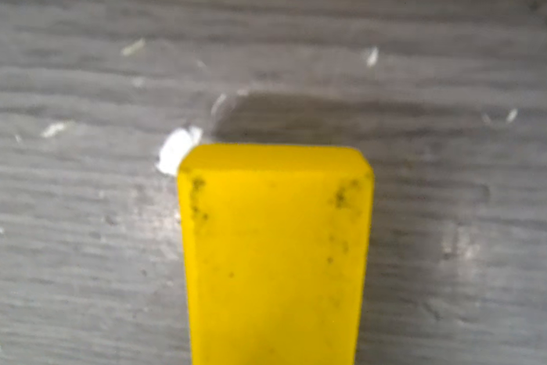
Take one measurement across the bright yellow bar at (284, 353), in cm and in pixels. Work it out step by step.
True size ≈ 2.8 cm
Edge pixels: (192, 352), (354, 354)
Size in the image = √((354 − 192)² + (354 − 352)²) = 162 px
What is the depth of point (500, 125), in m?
0.064
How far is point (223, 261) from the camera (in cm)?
6.2
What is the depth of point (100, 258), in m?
0.085
